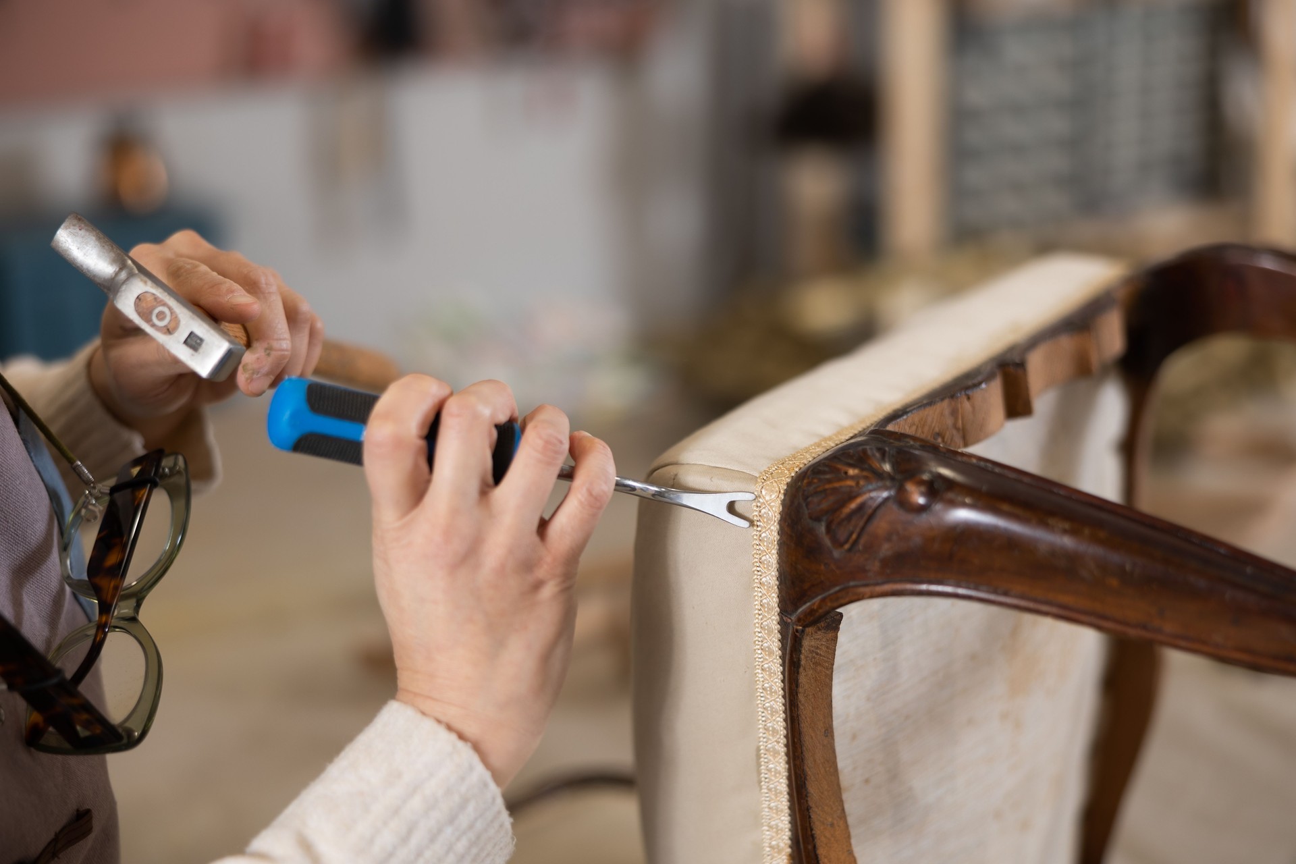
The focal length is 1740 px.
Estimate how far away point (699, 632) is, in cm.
71.1
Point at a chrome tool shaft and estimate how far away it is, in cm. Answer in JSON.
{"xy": [678, 496], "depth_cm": 69.2}
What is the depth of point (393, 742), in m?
0.662
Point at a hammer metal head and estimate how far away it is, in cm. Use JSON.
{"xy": [148, 300], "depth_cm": 70.5}
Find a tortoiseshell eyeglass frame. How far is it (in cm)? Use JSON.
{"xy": [115, 587], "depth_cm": 71.1}
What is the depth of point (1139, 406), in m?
0.946
